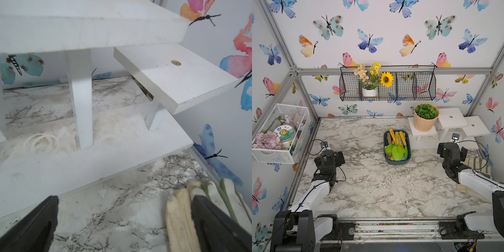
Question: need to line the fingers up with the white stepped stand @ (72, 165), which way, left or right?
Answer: Looks like left.

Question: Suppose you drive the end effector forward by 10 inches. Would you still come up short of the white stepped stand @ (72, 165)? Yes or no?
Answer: No

